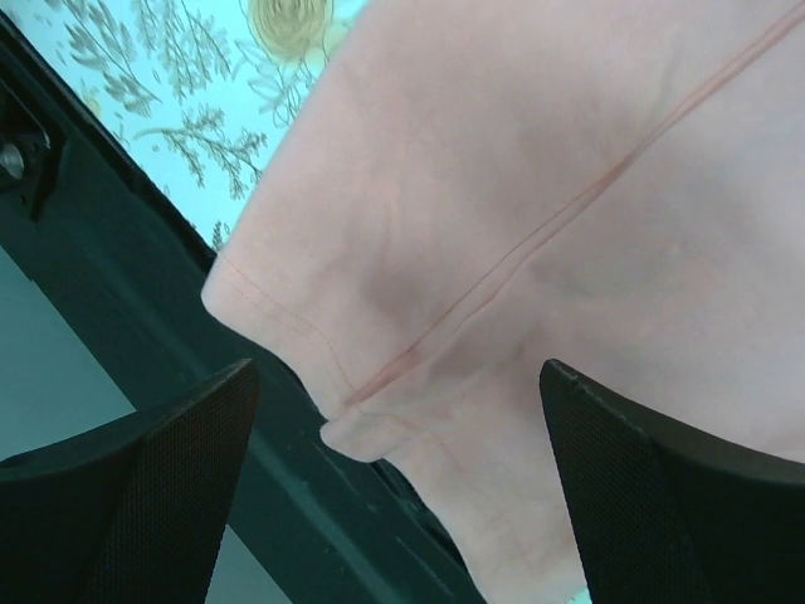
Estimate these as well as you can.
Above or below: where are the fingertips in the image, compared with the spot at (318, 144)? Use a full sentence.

In the image, the fingertips are below the spot at (318, 144).

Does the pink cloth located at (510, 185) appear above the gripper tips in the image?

Yes.

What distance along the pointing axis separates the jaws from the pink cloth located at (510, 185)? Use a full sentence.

Counting only the direction the gripper points, the pink cloth located at (510, 185) is ahead of the jaw tips by 6.2 centimetres.

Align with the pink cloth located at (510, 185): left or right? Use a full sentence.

With respect to the fingers, the pink cloth located at (510, 185) is located on the right.

